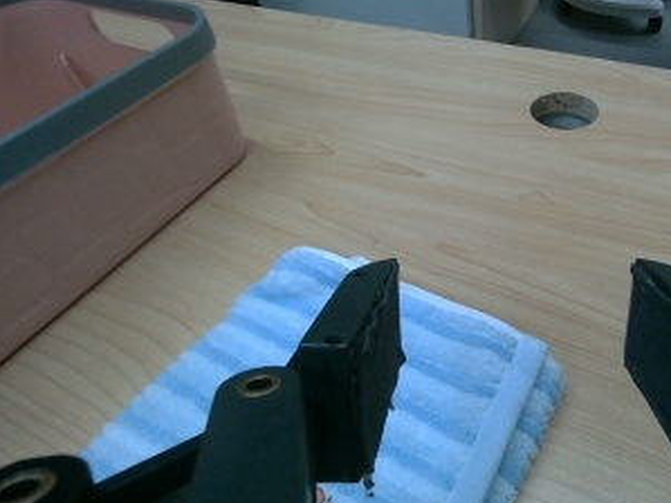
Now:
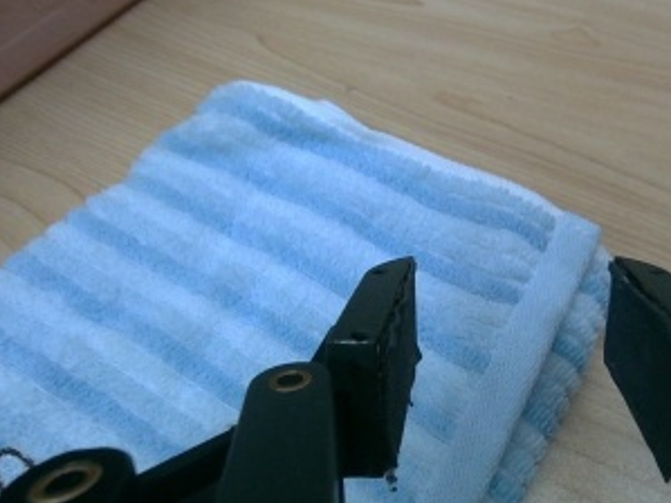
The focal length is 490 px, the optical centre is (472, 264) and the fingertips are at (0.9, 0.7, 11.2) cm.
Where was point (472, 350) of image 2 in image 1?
[465, 430]
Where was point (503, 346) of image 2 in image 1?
[485, 426]
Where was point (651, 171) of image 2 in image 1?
[589, 298]
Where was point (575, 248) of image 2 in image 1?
[531, 359]
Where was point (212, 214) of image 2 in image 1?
[288, 341]
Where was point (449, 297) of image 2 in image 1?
[449, 395]
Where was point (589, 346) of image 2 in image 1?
[543, 425]
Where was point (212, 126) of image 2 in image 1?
[286, 281]
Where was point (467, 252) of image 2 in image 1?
[461, 364]
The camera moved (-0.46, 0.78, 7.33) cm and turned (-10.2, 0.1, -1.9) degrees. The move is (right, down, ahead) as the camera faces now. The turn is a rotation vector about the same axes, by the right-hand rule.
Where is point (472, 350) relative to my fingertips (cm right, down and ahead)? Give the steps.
Same point in image 1: (465, 430)
Lens distortion: small
Without the rotation = (465, 430) rotated by (10.2, -0.1, 1.9) degrees = (461, 337)
Parallax in y = 337 - 350 = -13 px
Pixels from centre = 337 - 264 = 73 px
Depth = (focal length · move down - pixels from centre · move ahead) / parallax = (490 · 0.78 - 73 · 7.33) / (-13) = (382.2 - 535.09) / (-13) = -152.89 / (-13) = 11.8 cm
Right of the camera = (x - centre x) · depth / focal length = (472 - 472) · 11.8 / 490 = 0.0 cm
Down from the camera = (y - centre y) · depth / focal length = (350 - 264) · 11.8 / 490 = 2.1 cm
From the fingertips = (right, down, depth) - fingertips = (0.0, 2.1, 11.8) - (0.9, 0.7, 11.2) = (-0.9, 1.4, 0.6) cm
Would the fingertips close on that exact spot? maybe
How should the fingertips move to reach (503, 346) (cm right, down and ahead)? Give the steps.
Same point in image 1: (485, 426)
Lens distortion: small
Without the rotation = (485, 426) rotated by (10.2, -0.1, 1.9) degrees = (480, 334)
Parallax in x = 480 - 503 = -23 px
Pixels from centre = 480 - 472 = 8 px
Depth = (focal length · move right - pixels from centre · move ahead) / parallax = (490 · (-0.46) - 8 · 7.33) / (-23) = (-225.4 - 58.64) / (-23) = -284.04 / (-23) = 12.3 cm
Right of the camera = (x - centre x) · depth / focal length = (503 - 472) · 12.3 / 490 = 0.8 cm
Down from the camera = (y - centre y) · depth / focal length = (346 - 264) · 12.3 / 490 = 2.1 cm
From the fingertips = (right, down, depth) - fingertips = (0.8, 2.1, 12.3) - (0.9, 0.7, 11.2) = (-0.1, 1.4, 1.1) cm
Would the fingertips close on that exact spot? maybe
